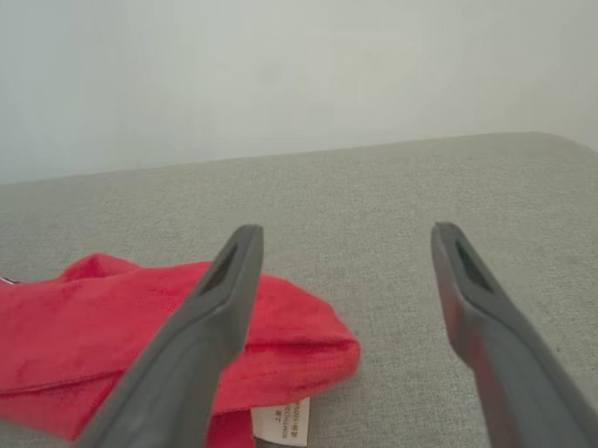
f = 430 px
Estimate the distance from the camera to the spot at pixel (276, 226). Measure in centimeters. 34.3 cm
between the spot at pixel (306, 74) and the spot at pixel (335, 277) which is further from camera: the spot at pixel (306, 74)
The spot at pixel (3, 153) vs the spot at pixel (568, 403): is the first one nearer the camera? no
